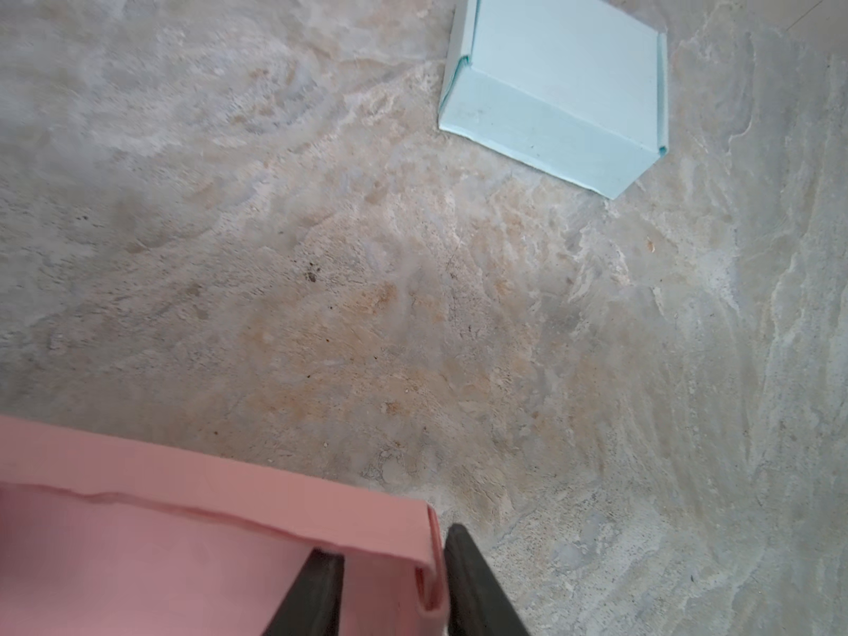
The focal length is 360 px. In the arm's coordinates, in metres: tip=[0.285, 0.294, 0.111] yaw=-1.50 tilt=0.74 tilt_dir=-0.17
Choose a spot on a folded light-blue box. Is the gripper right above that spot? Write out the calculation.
Folded light-blue box: pixel (558, 93)
Spot straight below the gripper: (383, 547)
Error right in the image ~ 0.126 m
Error up in the image ~ 0.225 m
Image right, in the arm's axes = (cos(yaw), sin(yaw)) = (cos(-1.50), sin(-1.50)) = (0.071, -0.997)
Image up, in the arm's axes = (-sin(yaw), cos(yaw)) = (0.997, 0.071)
Move = error right * image right + error up * image up = 0.126 * (0.071, -0.997) + 0.225 * (0.997, 0.071) = (0.233, -0.110) m
Target = tip + move = (0.285, 0.294) + (0.233, -0.110) = (0.518, 0.184) m
Length of the move = sqrt(0.233**2 + (-0.110)**2) = 0.258 m
Lined up (within 0.02 m)? 0.258 >= 0.02, so no
